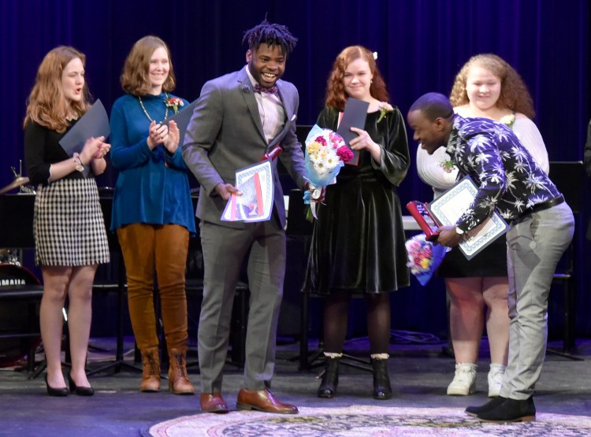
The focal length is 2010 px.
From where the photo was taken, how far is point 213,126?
8734 mm

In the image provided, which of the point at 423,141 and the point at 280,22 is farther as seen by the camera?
the point at 280,22

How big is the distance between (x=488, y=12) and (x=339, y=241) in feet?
20.3

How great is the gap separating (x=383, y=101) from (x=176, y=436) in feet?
9.51

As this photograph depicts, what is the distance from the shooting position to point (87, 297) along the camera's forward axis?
1016 centimetres

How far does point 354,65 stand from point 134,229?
138 cm

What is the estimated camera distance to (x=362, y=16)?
624 inches

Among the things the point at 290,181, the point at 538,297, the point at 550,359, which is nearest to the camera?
the point at 538,297

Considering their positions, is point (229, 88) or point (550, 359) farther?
point (550, 359)

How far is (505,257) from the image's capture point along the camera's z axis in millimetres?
10133

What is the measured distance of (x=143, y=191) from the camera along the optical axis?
9961 mm

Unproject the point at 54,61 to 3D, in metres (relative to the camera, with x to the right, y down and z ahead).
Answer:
(-1.21, -0.79, 10.09)

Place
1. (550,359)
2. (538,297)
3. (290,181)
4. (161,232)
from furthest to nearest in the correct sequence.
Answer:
(290,181)
(550,359)
(161,232)
(538,297)

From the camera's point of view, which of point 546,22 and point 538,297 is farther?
point 546,22

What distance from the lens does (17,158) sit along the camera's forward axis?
1496cm

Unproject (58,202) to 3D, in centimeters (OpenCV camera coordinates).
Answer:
(-118, -8, 998)

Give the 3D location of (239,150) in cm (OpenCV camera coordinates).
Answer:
(-25, -30, 881)

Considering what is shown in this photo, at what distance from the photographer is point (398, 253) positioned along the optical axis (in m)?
10.1

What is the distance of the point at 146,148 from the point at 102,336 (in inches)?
228

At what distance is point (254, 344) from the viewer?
29.2ft

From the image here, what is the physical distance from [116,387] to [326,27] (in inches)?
233

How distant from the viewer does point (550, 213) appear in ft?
27.3

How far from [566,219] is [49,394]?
301 centimetres
